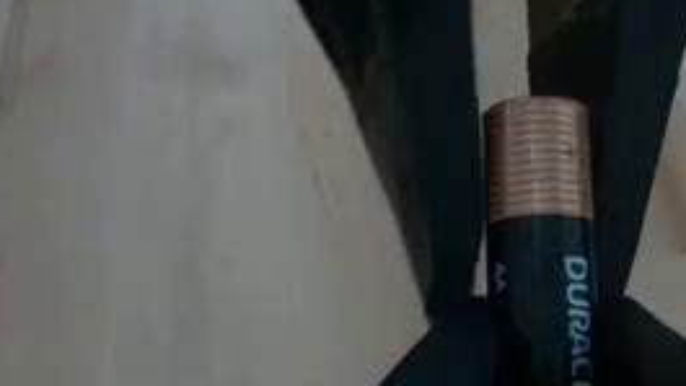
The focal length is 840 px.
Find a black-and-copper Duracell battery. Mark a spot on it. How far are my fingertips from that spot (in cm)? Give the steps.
Where the fingertips would meet: at (538, 338), depth ≈ 10.9 cm
Black-and-copper Duracell battery: at (537, 136), depth ≈ 10.4 cm
Forward = object depth - fingertip depth = 10.4 - 10.9 = -0.5 cm
Right of the fingertips ≈ -0.1 cm
Down from the fingertips ≈ -2.6 cm
Total distance = √(forward² + right² + down²) = √((-0.5)² + (-0.1)² + (-2.6)²) = 2.6 cm
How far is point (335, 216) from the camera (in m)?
0.256
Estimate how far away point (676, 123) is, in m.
0.277
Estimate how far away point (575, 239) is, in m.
0.102
